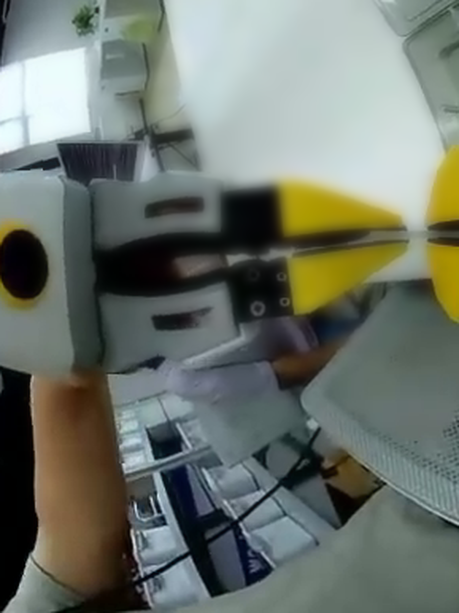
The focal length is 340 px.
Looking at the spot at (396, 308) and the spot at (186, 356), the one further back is the spot at (396, 308).
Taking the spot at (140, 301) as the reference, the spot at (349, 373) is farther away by 6.2 in.
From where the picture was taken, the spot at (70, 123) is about 148.3 in away.
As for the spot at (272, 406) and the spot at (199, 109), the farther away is the spot at (272, 406).
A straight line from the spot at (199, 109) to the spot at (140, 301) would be 27.9 in long.
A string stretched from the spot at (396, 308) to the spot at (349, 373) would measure 3.4 in.
